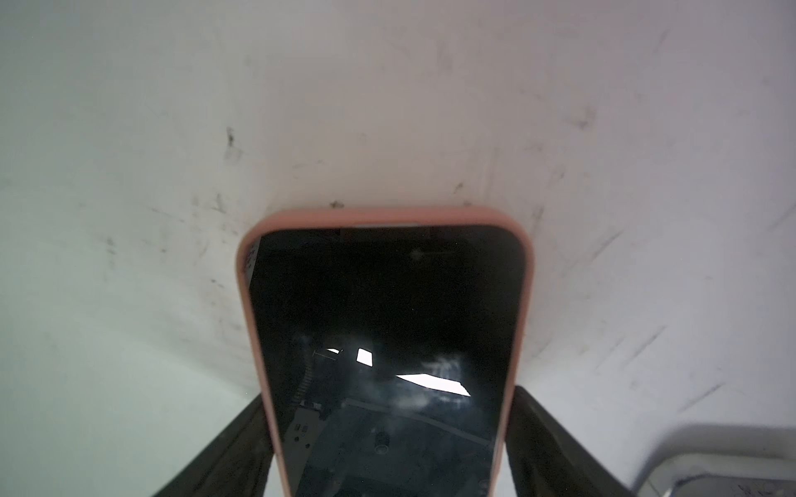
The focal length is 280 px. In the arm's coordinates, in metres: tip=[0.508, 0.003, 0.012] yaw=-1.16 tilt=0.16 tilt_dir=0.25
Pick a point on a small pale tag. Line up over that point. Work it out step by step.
Small pale tag: pixel (251, 258)
Going straight down, the gripper lands at: (393, 403)
Offset right in the image ~ -0.035 m
Offset up in the image ~ 0.053 m
Image right, in the arm's axes = (cos(yaw), sin(yaw)) = (cos(-1.16), sin(-1.16)) = (0.399, -0.917)
Image up, in the arm's axes = (-sin(yaw), cos(yaw)) = (0.917, 0.399)
Move = offset right * image right + offset up * image up = -0.035 * (0.399, -0.917) + 0.053 * (0.917, 0.399) = (0.035, 0.053) m
Target = tip + move = (0.508, 0.003) + (0.035, 0.053) = (0.543, 0.056) m
Distance to move = sqrt(0.035**2 + 0.053**2) = 0.064 m
Already lined up (within 0.02 m)? 0.064 >= 0.02, so no
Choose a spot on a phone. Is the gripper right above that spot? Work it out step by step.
Phone: pixel (387, 300)
Going straight down, the gripper lands at: (393, 403)
Offset right in the image ~ -0.002 m
Offset up in the image ~ 0.042 m
Image right, in the arm's axes = (cos(yaw), sin(yaw)) = (cos(-1.16), sin(-1.16)) = (0.399, -0.917)
Image up, in the arm's axes = (-sin(yaw), cos(yaw)) = (0.917, 0.399)
Move = offset right * image right + offset up * image up = -0.002 * (0.399, -0.917) + 0.042 * (0.917, 0.399) = (0.038, 0.019) m
Target = tip + move = (0.508, 0.003) + (0.038, 0.019) = (0.546, 0.022) m
Distance to move = sqrt(0.038**2 + 0.019**2) = 0.042 m
Lined up (within 0.02 m)? 0.042 >= 0.02, so no
